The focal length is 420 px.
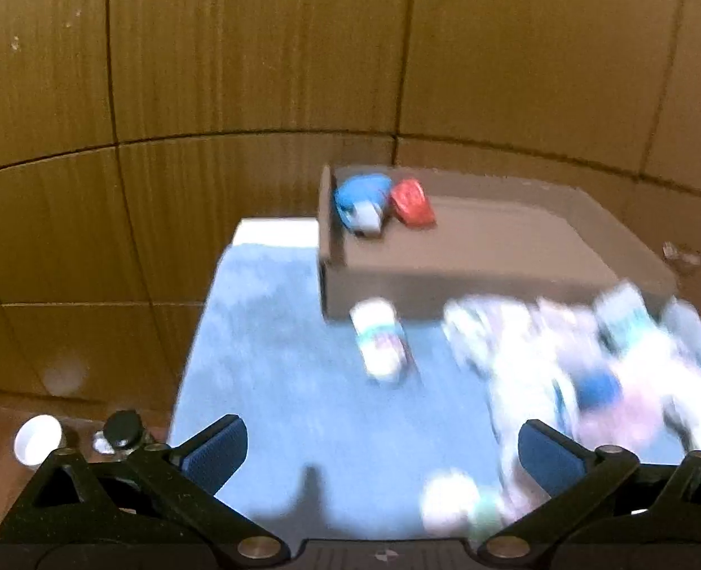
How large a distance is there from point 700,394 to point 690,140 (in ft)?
1.352

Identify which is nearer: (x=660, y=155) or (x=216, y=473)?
(x=216, y=473)

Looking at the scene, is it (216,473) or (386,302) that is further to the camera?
(386,302)

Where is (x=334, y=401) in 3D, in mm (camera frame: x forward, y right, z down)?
(239, -10, 68)

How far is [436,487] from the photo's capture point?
7.45 inches

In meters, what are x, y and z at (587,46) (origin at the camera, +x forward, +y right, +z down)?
(0.365, 0.259, -0.282)

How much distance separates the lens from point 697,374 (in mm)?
212

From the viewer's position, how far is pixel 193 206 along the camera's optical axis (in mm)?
502

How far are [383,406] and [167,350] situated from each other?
0.493 metres

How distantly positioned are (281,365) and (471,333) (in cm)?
12.7

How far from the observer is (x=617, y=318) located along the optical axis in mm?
270

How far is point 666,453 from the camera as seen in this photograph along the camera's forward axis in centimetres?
19.6

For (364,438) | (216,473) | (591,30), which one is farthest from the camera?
(591,30)

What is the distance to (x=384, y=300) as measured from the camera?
296mm

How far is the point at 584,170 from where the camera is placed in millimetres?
458

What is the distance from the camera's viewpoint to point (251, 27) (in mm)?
387

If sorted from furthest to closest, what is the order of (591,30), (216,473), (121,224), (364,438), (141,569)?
(121,224), (591,30), (364,438), (216,473), (141,569)

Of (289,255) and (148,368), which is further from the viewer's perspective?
(148,368)

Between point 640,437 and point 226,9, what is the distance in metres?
0.537

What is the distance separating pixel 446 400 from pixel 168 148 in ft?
1.399

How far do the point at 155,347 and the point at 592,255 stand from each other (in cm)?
62.8

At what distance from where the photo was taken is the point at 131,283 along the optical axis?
1.816ft

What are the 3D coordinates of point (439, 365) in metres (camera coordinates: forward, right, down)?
(0.265, 0.058, 0.052)
